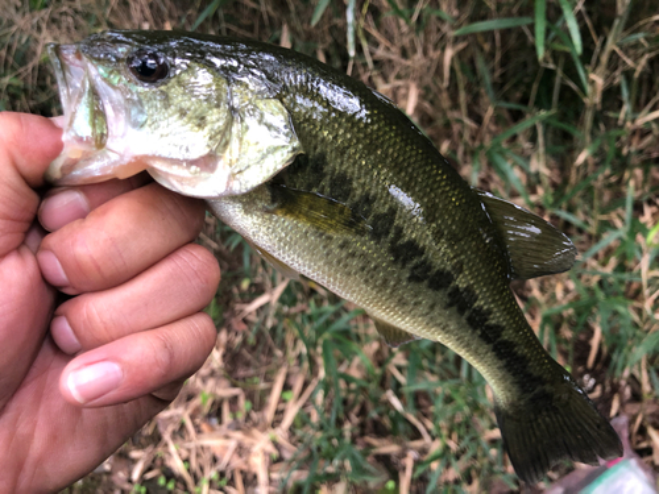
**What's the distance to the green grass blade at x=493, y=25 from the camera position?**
26.5 cm

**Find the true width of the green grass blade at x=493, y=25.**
0.6 cm

